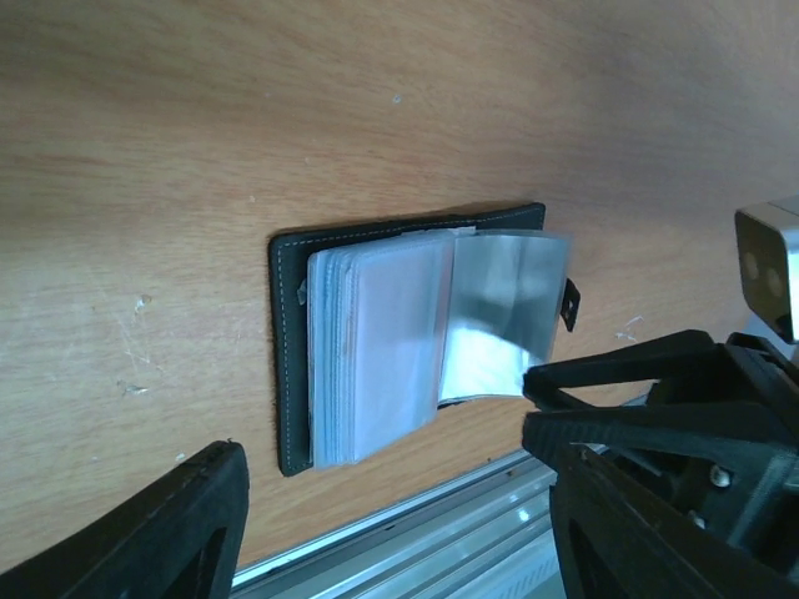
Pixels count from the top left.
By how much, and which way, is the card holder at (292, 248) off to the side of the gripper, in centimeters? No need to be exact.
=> My estimate is 4 centimeters to the left.
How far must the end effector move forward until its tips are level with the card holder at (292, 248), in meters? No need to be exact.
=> 0.09 meters forward.
